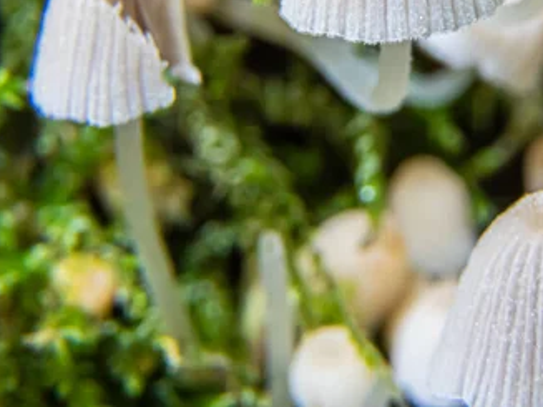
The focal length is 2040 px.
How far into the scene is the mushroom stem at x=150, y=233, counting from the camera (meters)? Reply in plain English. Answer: The distance from the camera to the mushroom stem at x=150, y=233 is 0.101 m.
